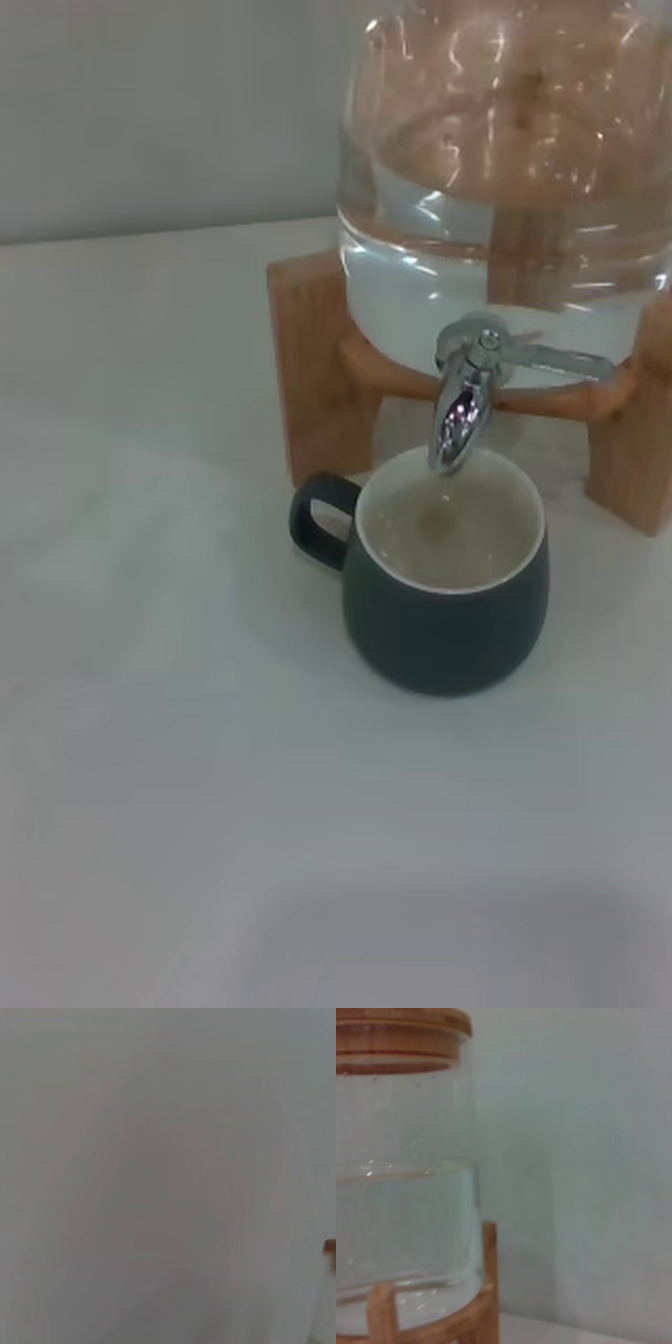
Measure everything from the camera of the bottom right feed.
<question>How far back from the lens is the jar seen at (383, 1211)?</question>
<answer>28.4 centimetres</answer>
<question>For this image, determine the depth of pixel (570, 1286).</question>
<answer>46.3 centimetres</answer>
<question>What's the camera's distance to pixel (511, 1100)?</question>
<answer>45.7 centimetres</answer>
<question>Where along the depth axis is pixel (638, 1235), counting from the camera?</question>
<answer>42.1 centimetres</answer>
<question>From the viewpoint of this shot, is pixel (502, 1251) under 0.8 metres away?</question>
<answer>yes</answer>
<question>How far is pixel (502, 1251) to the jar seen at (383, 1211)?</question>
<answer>23.5 centimetres</answer>
